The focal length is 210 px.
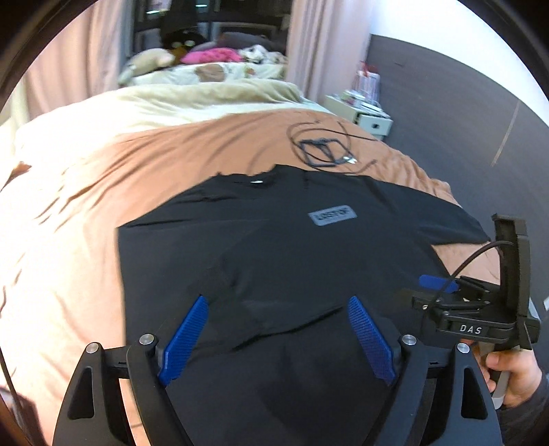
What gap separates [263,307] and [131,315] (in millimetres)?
190

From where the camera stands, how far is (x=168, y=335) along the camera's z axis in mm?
69

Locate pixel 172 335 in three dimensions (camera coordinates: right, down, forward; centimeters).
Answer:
(-4.1, 3.9, 7.0)

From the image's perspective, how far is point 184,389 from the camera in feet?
0.595

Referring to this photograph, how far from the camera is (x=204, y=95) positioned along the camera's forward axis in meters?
0.732

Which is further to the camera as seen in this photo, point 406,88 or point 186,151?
point 406,88

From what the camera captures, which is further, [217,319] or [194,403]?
[217,319]

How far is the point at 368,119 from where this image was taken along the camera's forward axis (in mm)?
1199

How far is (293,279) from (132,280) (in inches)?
9.84

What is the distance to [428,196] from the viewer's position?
0.509 m

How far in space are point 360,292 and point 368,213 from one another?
20.0cm

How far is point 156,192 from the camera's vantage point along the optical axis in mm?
403

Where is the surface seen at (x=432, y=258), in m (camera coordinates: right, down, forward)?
(0.325, 0.042, 0.347)

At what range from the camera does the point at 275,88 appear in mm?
828

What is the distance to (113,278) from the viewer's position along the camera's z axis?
0.269m

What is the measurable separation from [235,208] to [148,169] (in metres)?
0.267

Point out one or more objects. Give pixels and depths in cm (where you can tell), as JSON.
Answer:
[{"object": "brown bedspread", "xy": [137, 172], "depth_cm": 42.3}, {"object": "grey label", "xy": [332, 218], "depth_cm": 40.3}, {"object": "black T-shirt", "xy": [275, 247], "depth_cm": 34.1}, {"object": "coiled black cable", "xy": [323, 151]}, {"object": "cream blanket", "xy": [172, 103], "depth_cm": 67.9}]

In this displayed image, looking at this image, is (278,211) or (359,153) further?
(359,153)
